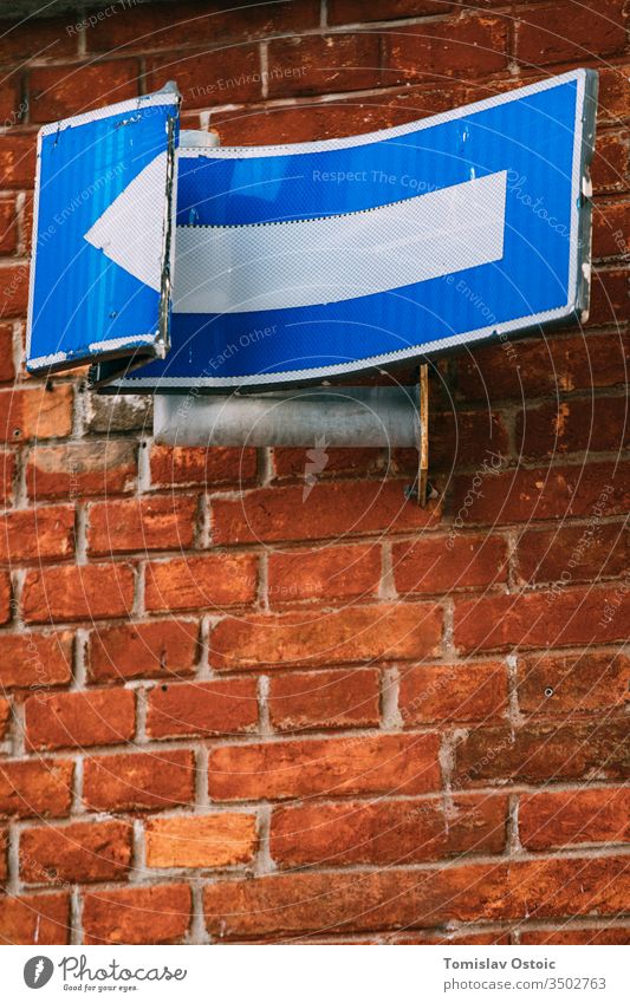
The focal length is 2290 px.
Would a 10 centimetres slot accommodate the red brick seen at (x=332, y=123) widthwise?
no
Roughly how long would you say the rusted metal bracket is? Reply in plain English.
In real life, the rusted metal bracket is about 15 centimetres long.
Tell me the distance from the viewpoint to the blue street sign seen at (x=367, y=245). Reply in plain English.
The image puts the blue street sign seen at (x=367, y=245) at a depth of 229 centimetres.
